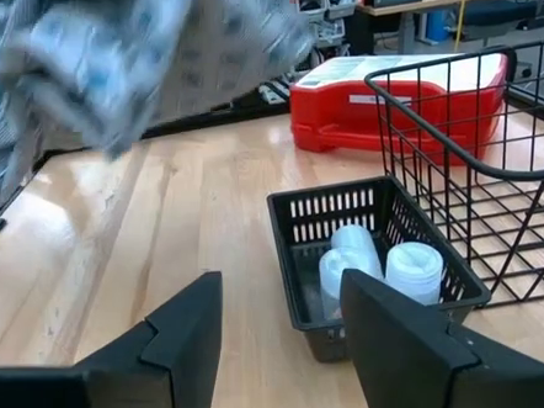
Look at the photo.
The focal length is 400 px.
Only counting the approach direction, the small black bin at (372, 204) is forward of the fingertip plane by 25.3 cm.
The small black bin lies to the gripper's right.
